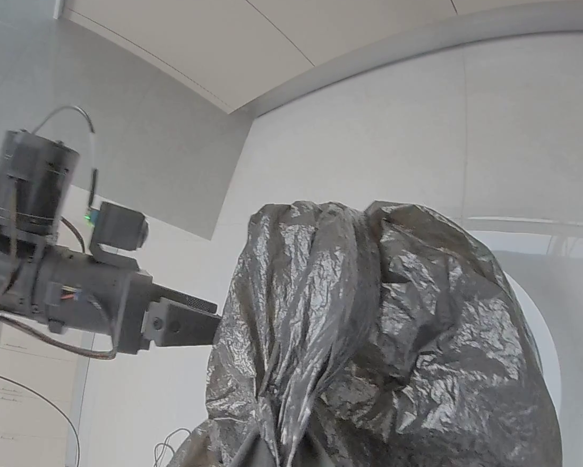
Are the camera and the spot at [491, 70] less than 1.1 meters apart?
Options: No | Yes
Yes
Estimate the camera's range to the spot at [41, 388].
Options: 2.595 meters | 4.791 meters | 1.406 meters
1.406 meters
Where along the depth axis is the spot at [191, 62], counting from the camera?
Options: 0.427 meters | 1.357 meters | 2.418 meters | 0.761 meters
0.761 meters
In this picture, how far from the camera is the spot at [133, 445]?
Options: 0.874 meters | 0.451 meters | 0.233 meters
0.874 meters
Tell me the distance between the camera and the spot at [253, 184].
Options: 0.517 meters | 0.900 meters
0.900 meters
